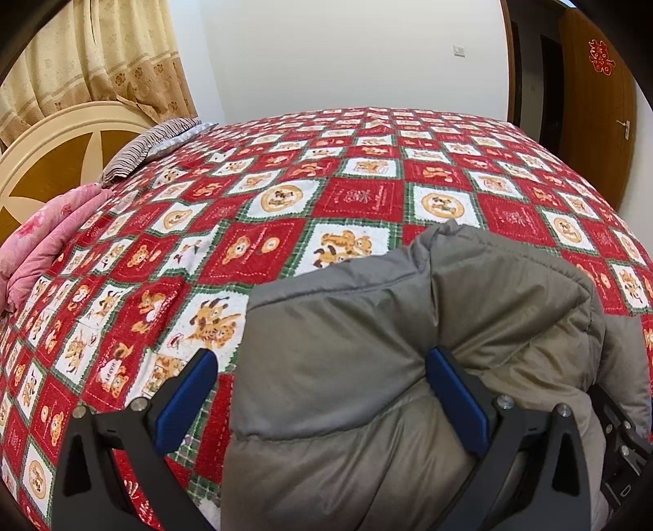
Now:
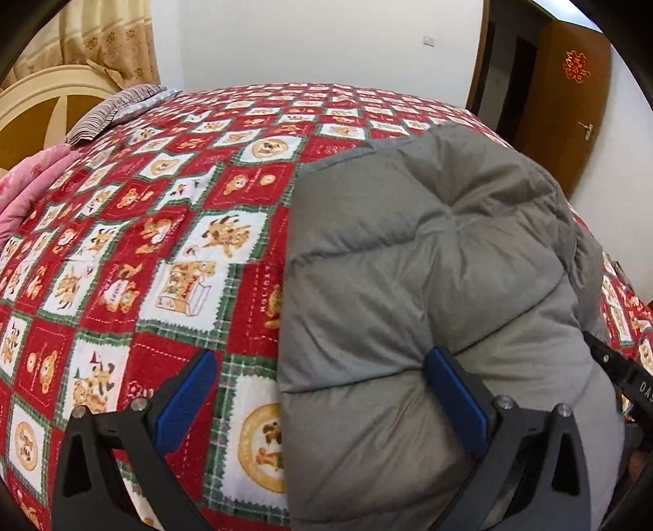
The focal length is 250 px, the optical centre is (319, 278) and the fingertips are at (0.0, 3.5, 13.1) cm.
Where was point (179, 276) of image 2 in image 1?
[160, 372]
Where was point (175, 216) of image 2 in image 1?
[169, 291]
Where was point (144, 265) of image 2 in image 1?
[134, 348]
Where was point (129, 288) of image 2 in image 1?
[120, 373]
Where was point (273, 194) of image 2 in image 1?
[272, 267]
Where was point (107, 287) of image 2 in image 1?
[104, 363]
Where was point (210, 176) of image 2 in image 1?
[211, 238]
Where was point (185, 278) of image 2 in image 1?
[165, 376]
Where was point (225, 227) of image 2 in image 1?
[213, 314]
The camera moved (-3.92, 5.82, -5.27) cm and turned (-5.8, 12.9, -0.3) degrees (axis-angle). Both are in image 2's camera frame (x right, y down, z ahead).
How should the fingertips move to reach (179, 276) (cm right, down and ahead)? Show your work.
In image 1: (160, 372)
Lens distortion: too large to triangulate
Depth by eye ≈ 18.2 cm
Right of the camera ≈ -11.4 cm
Down from the camera ≈ -0.2 cm
Offset = (right, down, depth) - fingertips = (-11.4, -0.2, 18.2) - (0.0, 3.5, 13.1) = (-11.4, -3.7, 5.1) cm
If I closed now, would that point be between the fingertips? no
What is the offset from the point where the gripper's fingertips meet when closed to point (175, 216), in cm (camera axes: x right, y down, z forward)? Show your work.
In image 1: (169, 291)
Lens distortion: significant, but it mostly cancels in the depth
Corrected for the turn = (169, 291) rotated by (5.8, -12.9, 0.3) degrees = (79, 265)
Disparity in x = 79 - 175 = -96 px
Pixels from centre = 79 - 319 = -240 px
Depth = (focal length * move right - pixels from centre * move ahead) / disparity = (250 * (-3.92) - (-240) * (-5.27)) / (-96) = (-980 - 1264.8) / (-96) = -2244.8 / (-96) = 23.4 cm
Right of the camera ≈ -15.6 cm
Down from the camera ≈ -6.7 cm
Offset = (right, down, depth) - fingertips = (-15.6, -6.7, 23.4) - (0.0, 3.5, 13.1) = (-15.6, -10.2, 10.3) cm
If I closed now, would that point be between the fingertips? no
